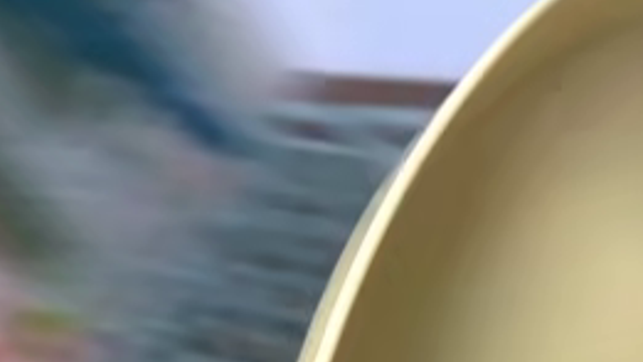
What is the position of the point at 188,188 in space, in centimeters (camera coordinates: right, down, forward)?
(-12.6, 0.8, 74.4)

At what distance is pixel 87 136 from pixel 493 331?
0.59 m

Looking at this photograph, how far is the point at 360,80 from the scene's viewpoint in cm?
77.5

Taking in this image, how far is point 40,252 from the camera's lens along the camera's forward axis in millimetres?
633

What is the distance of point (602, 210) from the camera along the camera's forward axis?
118 mm

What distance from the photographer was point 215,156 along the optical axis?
0.76m

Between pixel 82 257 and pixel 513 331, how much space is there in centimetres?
60.1

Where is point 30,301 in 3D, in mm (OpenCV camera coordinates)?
(-239, 98, 632)

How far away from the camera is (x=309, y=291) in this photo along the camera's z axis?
583 mm

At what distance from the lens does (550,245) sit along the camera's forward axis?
0.375 ft

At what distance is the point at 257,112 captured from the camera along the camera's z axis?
2.622 feet

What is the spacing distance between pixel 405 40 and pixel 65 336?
390 mm

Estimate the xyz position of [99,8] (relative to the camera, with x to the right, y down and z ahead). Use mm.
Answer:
(-181, -139, 652)

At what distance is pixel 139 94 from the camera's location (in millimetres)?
691

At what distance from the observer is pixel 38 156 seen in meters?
0.62
